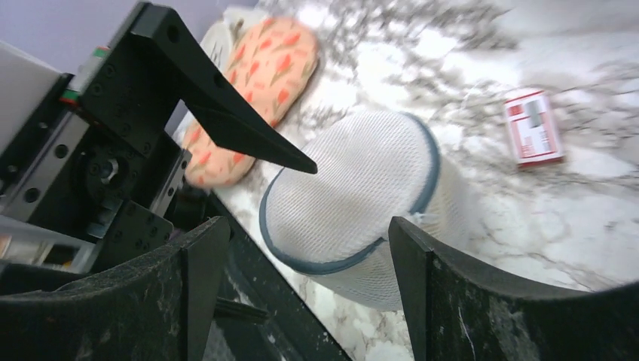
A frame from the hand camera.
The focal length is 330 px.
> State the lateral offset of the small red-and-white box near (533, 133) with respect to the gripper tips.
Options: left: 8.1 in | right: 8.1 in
right: 8.1 in
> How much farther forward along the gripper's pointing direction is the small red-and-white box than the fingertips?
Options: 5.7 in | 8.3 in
5.7 in
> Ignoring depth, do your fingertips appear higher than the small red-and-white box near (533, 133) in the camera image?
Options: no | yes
no
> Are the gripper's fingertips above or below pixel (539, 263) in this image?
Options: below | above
above
